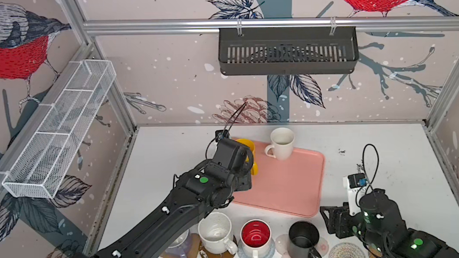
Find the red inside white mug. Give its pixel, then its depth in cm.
(256, 236), 91.1 cm
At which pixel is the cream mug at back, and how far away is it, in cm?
(281, 148), 106.3 cm
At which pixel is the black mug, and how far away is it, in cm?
(303, 237), 91.4 cm
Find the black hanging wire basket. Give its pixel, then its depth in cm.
(257, 51), 108.0 cm
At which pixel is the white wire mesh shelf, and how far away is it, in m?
(38, 170), 0.709 m
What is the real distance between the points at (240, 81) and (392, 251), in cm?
77.2
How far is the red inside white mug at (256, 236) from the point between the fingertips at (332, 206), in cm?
24.5
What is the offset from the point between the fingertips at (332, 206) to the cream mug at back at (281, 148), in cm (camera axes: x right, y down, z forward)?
-11.8, -15.3, 25.0
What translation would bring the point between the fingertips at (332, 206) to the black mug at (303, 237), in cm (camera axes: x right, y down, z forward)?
-6.3, 10.7, 10.1
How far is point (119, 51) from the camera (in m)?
1.026
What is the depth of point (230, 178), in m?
0.637
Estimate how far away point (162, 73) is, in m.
1.098
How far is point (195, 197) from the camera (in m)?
0.546
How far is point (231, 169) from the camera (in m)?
0.634
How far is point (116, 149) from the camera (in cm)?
118.7
